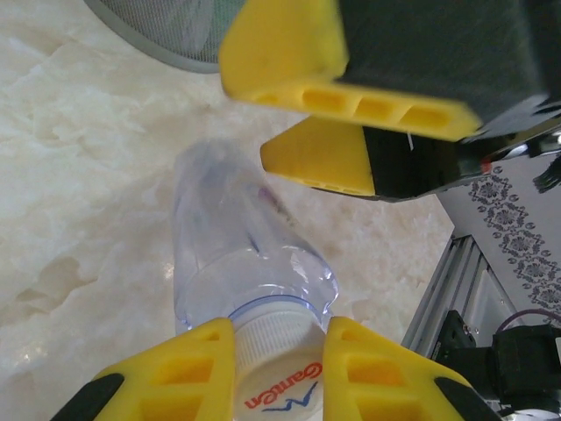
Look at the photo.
**Question:** Which lies at the greater depth: pixel (452, 181) or pixel (429, 180)? Return JSON.
**Answer:** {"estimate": "pixel (429, 180)"}

**Question:** Which lies at the greater depth: pixel (209, 43) or pixel (301, 321)? Return JSON.
**Answer:** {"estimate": "pixel (209, 43)"}

**Question:** Which lies at the greater depth: pixel (116, 167) or pixel (326, 239)? Return JSON.
**Answer:** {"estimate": "pixel (326, 239)"}

**Question:** Pixel (138, 33) — depth (millimeters)? Return JSON.
**Answer:** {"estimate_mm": 317}

**Question:** Give an estimate of the distance between pixel (326, 239) and pixel (138, 33). Answer in millimeters. Return JSON.
**Answer:** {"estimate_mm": 288}

**Question:** Now find how far pixel (452, 181) is from pixel (301, 321). Answer in millimeters. Return JSON.
**Answer:** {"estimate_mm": 96}

**Question:** Pixel (116, 167) is how far from pixel (429, 180) (millimeters)? Return JSON.
**Answer:** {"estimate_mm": 234}

